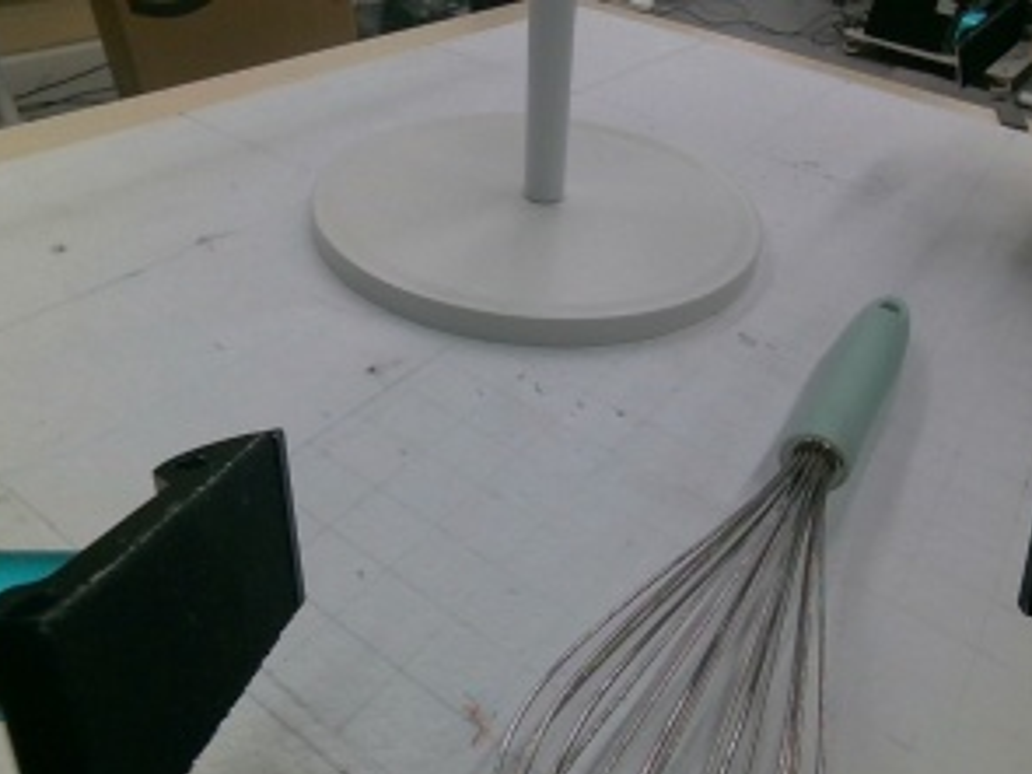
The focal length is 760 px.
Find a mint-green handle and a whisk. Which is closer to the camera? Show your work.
Mint-green handle: pixel (855, 376), depth ≈ 25.6 cm
Whisk: pixel (662, 744), depth ≈ 17.6 cm
Comparison: 17.6 < 25.6
Answer: whisk
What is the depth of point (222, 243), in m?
0.322
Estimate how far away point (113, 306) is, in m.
0.282
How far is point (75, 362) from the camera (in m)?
0.257
